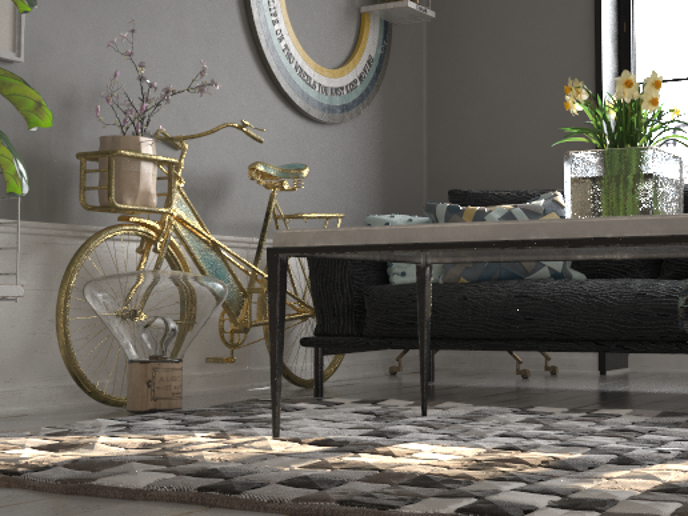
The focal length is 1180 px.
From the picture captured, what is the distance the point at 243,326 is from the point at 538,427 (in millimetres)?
1623

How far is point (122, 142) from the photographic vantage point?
3.89 meters

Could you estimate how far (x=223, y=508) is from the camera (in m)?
1.98

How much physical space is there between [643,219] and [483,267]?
184cm

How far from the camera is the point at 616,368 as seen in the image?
18.0 feet

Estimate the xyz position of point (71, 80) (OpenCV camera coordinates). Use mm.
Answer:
(-897, -590, 4011)

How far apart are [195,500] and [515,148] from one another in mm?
3946

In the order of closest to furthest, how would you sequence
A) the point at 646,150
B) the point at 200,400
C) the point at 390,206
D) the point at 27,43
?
the point at 646,150, the point at 27,43, the point at 200,400, the point at 390,206

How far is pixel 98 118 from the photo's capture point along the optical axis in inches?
154

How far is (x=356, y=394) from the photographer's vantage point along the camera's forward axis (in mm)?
4381

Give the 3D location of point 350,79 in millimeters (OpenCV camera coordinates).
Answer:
(29, -810, 5349)

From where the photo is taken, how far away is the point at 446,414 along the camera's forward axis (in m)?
3.39

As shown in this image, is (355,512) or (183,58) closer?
(355,512)

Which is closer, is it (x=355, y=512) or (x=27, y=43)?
(x=355, y=512)

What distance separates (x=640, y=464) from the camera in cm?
227

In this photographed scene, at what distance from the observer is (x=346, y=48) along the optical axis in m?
5.39

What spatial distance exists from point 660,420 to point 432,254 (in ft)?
2.64

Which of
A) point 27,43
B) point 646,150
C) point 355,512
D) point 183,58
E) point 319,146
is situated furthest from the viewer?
point 319,146

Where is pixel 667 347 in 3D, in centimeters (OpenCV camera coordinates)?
(99, 27, 353)

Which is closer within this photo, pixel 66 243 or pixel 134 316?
pixel 134 316

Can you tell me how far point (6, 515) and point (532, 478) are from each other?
34.8 inches

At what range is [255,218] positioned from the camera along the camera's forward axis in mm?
4816

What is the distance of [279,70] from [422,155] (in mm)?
1267
